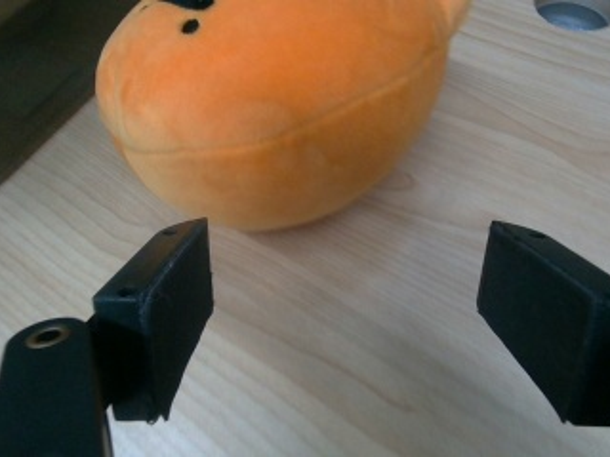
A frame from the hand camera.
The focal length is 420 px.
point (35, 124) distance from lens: 26.0 cm
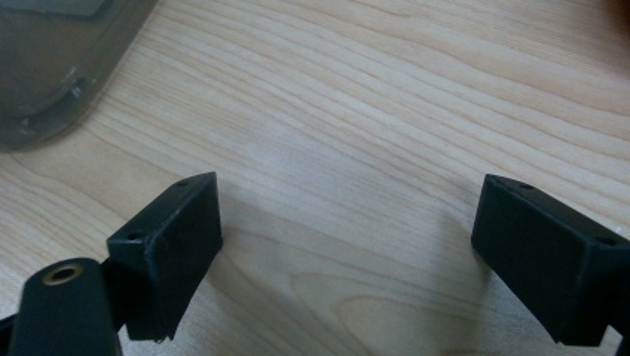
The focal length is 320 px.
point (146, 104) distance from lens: 12.7 cm
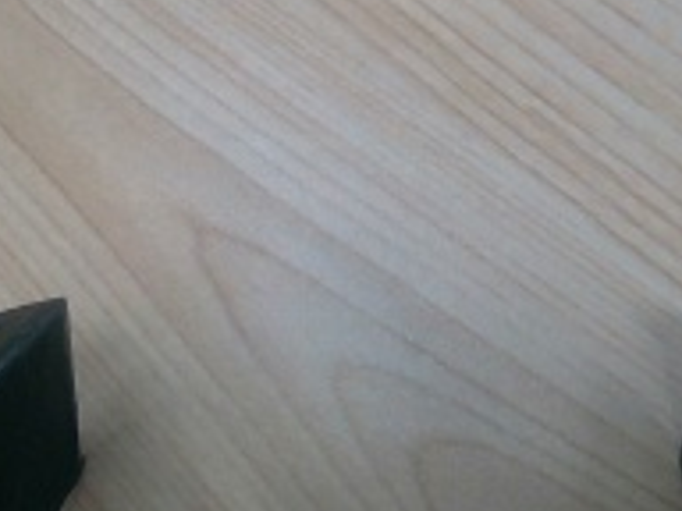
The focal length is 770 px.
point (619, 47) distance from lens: 14.1 cm
